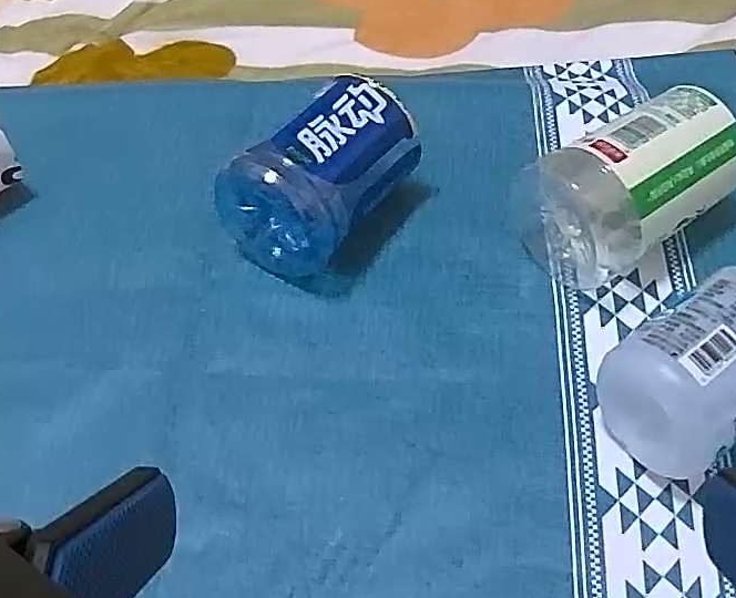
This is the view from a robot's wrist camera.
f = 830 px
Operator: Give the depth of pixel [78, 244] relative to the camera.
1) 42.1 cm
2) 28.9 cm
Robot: 1
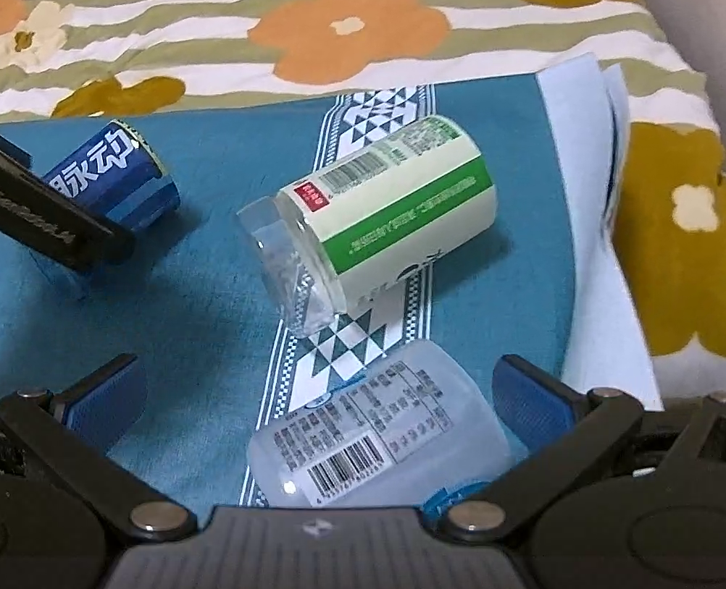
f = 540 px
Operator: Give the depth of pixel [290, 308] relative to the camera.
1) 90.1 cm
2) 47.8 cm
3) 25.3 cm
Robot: 3
